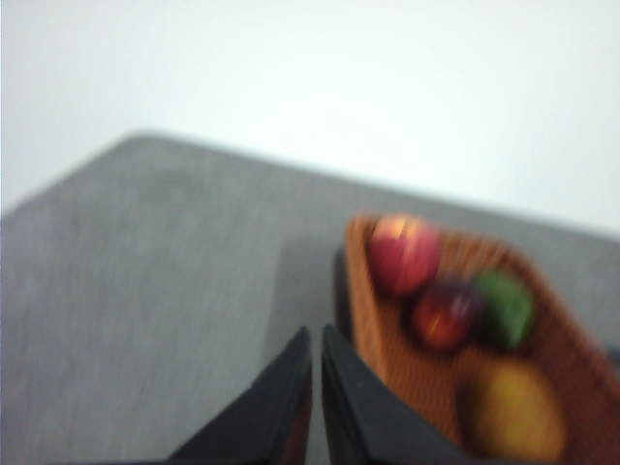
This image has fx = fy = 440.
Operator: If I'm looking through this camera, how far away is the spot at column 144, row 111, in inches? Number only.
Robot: 28
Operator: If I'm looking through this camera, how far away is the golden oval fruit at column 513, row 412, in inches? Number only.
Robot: 11
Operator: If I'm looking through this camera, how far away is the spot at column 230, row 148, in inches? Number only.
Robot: 29
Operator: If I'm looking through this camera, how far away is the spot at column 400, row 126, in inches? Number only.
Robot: 29
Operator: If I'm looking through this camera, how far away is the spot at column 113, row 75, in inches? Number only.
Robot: 27
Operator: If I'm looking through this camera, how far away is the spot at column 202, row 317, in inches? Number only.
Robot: 14
